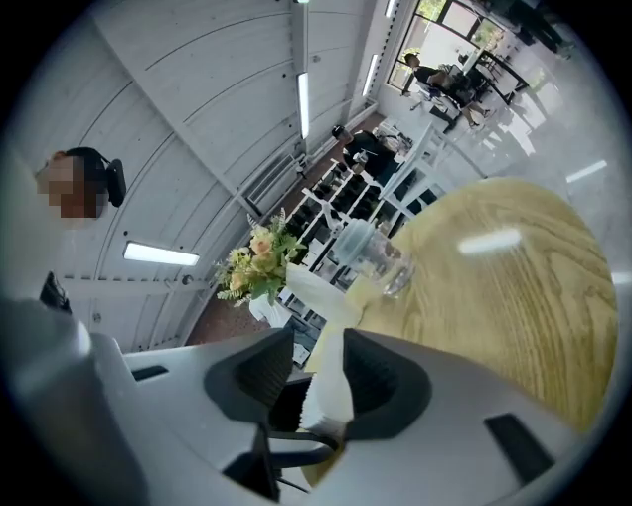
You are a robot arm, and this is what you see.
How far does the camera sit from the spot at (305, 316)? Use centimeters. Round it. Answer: 244
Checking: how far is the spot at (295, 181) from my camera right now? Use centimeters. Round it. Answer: 342
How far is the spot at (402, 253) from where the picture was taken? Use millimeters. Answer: 248
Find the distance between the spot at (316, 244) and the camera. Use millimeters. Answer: 2682
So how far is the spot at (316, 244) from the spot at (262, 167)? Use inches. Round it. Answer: 69
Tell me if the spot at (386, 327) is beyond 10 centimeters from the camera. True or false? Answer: True
